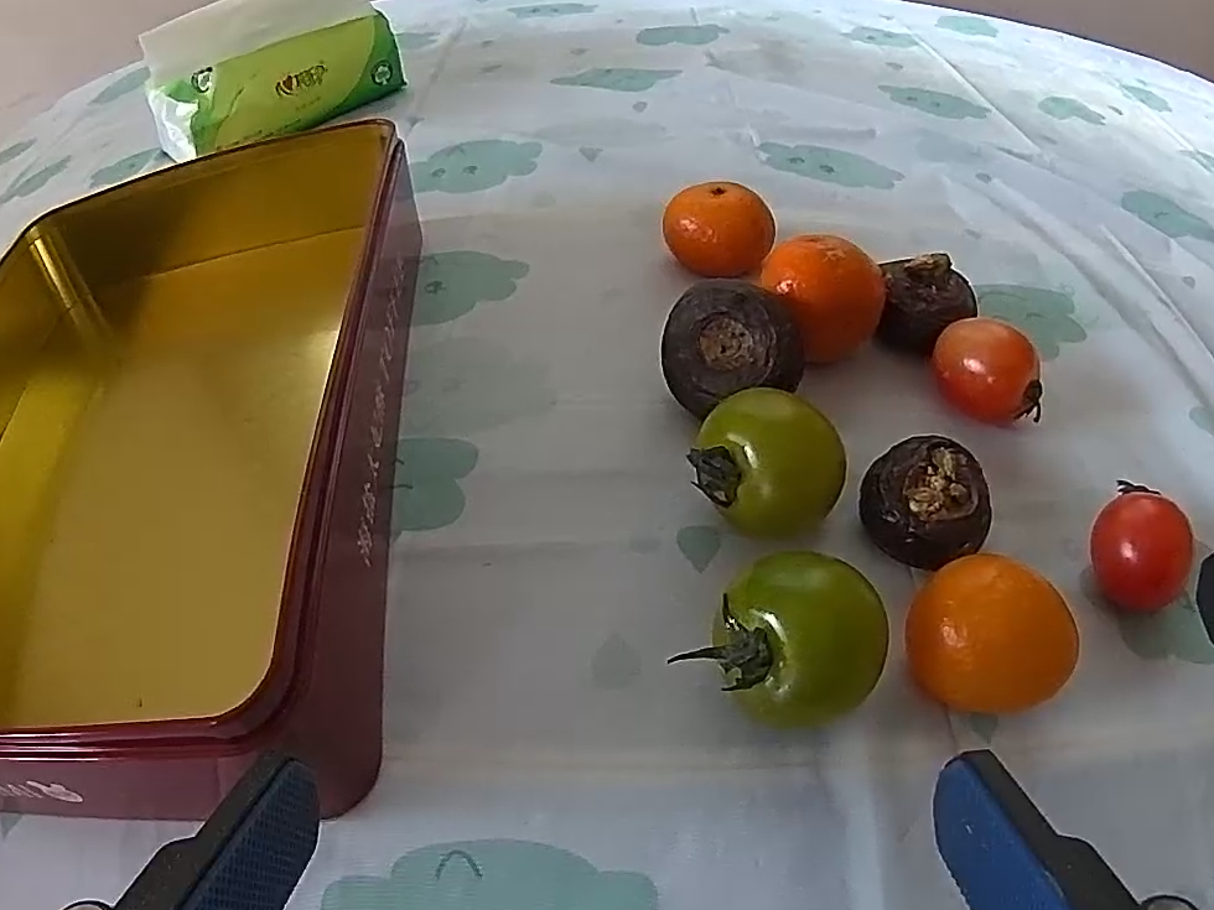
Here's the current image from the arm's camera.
Prompt: is the round green tomato located at (x=767, y=456) thinner than 15 millimetres across
Response: no

Prompt: Between the round green tomato located at (x=767, y=456) and the green tissue pack, which is further from where the shot was taken?
Response: green tissue pack

